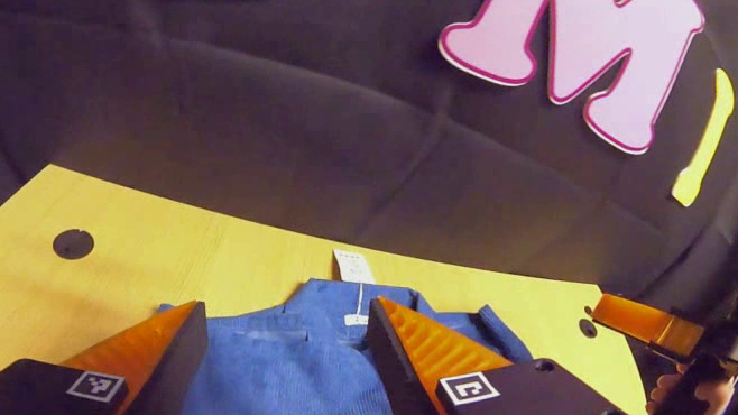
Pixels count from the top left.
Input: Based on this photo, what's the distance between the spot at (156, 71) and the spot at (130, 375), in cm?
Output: ~37.1 cm
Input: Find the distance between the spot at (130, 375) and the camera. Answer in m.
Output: ~0.076 m
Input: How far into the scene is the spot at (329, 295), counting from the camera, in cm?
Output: ~40.0 cm
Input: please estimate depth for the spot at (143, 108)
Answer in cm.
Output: ~34.8 cm
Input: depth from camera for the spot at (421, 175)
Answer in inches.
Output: ~17.0 in
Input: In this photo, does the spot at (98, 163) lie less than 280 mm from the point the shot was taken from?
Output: No
